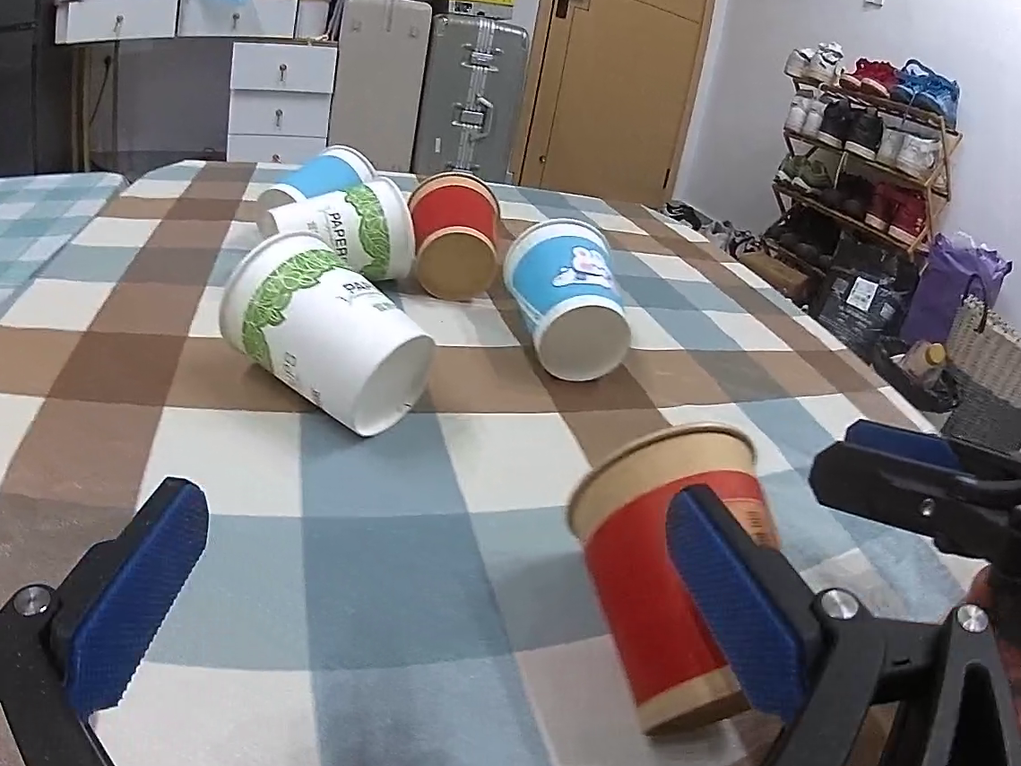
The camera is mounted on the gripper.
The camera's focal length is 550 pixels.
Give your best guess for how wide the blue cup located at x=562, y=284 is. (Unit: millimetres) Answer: It measures about 62 millimetres.
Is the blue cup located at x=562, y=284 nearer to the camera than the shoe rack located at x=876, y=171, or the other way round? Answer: The blue cup is closer.
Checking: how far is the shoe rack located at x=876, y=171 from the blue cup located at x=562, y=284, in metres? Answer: About 2.079 metres, straight-line.
